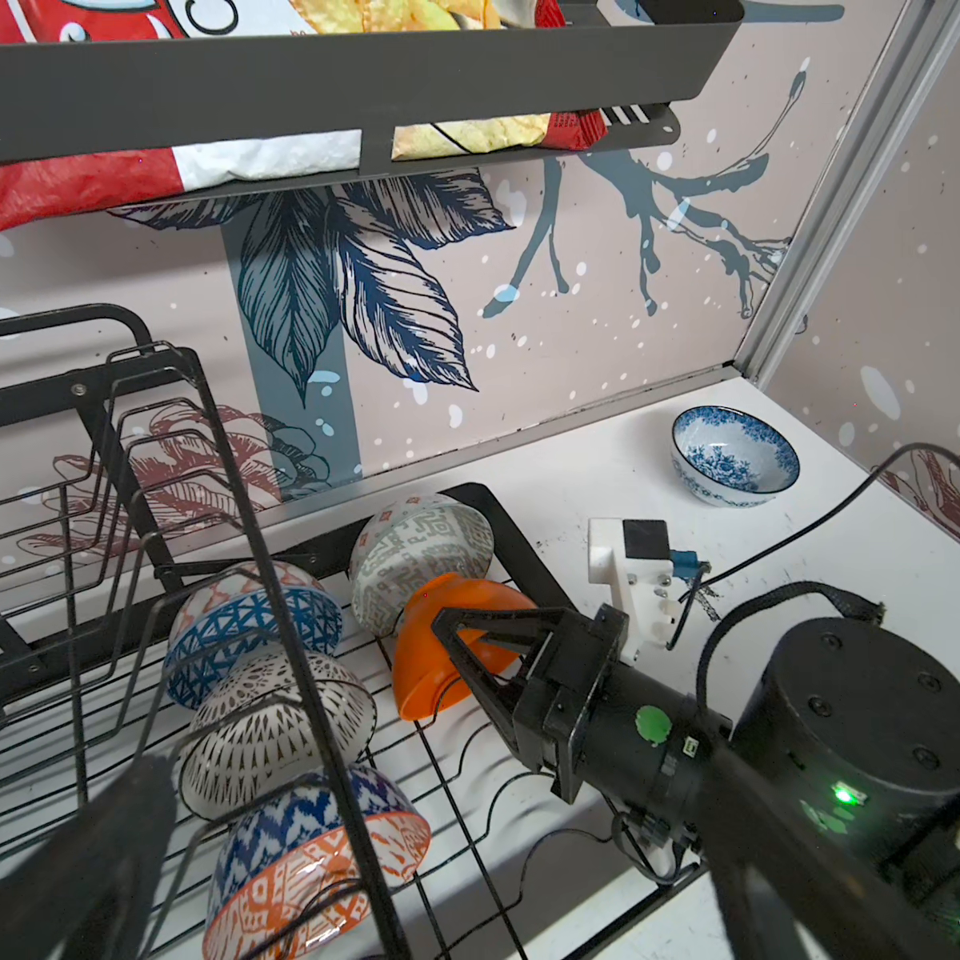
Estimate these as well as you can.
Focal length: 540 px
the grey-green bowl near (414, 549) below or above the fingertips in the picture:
above
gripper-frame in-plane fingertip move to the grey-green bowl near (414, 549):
0.014 m to the left / 0.172 m down
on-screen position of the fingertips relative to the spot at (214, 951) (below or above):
above
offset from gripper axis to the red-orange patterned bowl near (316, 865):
0.050 m to the left / 0.165 m down
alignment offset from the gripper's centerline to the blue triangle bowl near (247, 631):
0.111 m to the left / 0.142 m down
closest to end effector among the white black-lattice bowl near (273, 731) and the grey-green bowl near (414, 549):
the white black-lattice bowl
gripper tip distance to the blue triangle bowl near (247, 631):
0.261 m
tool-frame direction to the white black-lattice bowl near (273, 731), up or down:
down
